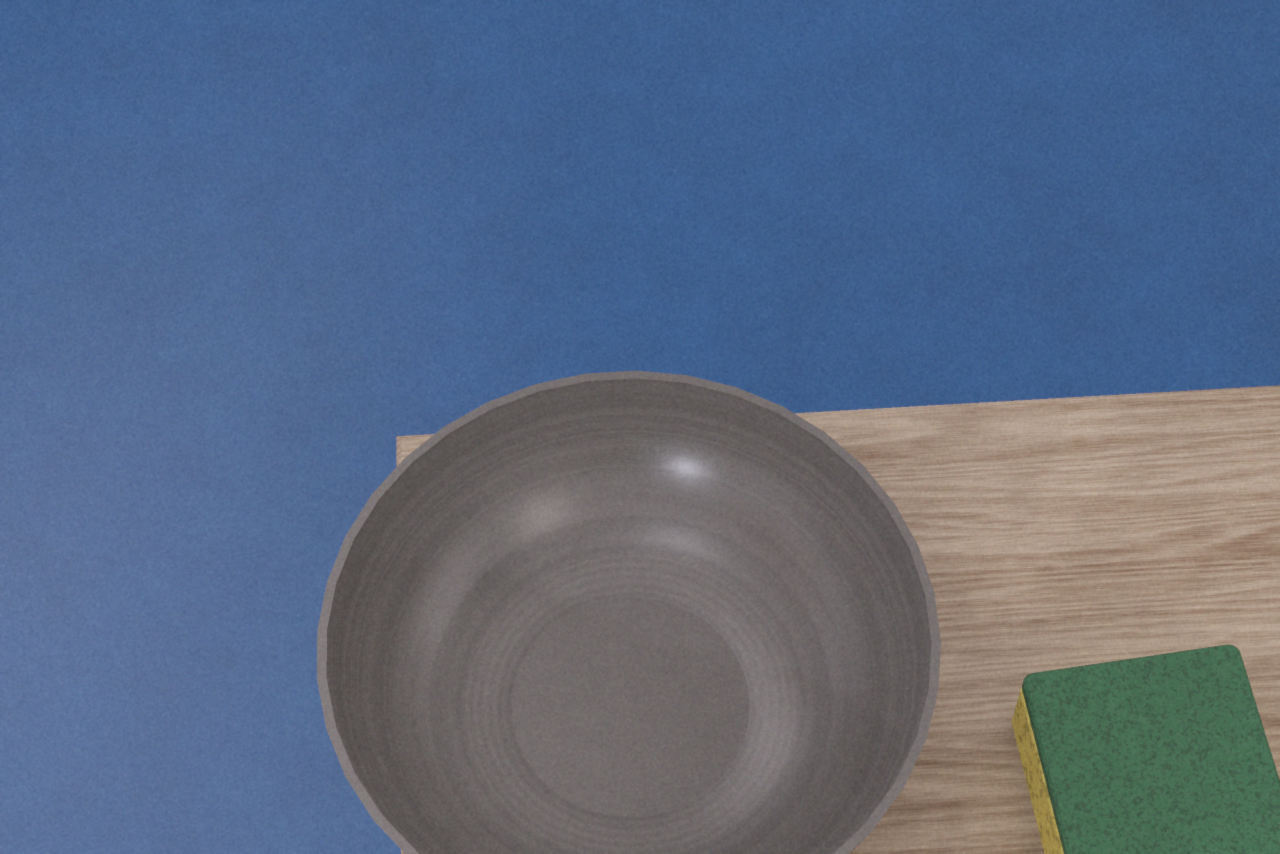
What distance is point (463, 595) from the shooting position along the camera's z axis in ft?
2.655

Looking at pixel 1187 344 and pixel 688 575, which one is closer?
pixel 688 575

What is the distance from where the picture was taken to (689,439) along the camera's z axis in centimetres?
81.6

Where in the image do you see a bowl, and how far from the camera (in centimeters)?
(628, 630), 81.2 centimeters

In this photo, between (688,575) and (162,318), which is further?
(162,318)

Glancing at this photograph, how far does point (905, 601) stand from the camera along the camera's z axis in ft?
2.542

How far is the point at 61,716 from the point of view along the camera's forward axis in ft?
5.252

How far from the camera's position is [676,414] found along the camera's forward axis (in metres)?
0.811

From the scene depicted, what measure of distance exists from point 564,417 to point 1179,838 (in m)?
0.240

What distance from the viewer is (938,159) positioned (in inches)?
71.81

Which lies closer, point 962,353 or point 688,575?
point 688,575

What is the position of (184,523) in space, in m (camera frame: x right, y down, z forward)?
(-0.315, 0.067, 1.673)

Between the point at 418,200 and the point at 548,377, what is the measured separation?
0.185 meters

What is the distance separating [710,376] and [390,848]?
41.1 cm

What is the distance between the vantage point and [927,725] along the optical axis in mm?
737

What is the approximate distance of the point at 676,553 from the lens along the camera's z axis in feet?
2.700

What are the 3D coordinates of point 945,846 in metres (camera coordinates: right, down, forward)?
(0.098, 0.135, 0.778)

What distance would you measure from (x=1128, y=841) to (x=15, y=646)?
1.053m
